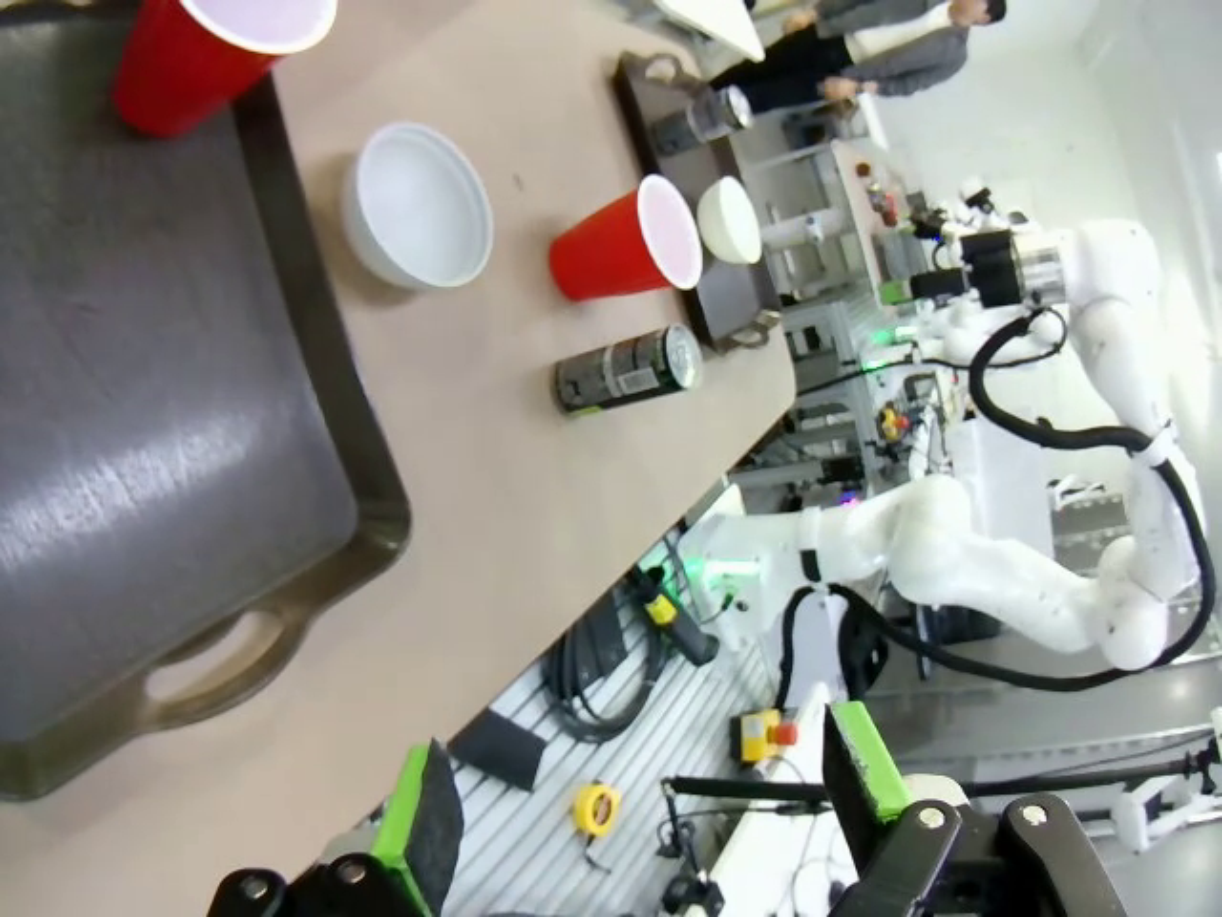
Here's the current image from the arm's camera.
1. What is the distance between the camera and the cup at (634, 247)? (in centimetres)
52.1 centimetres.
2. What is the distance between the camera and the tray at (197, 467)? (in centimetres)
30.4 centimetres.
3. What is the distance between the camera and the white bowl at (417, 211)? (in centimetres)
44.7 centimetres.
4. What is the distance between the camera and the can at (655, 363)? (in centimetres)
50.2 centimetres.
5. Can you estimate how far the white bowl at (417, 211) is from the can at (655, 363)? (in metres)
0.204 metres.
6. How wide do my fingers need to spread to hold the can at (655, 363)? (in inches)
1.8 inches.
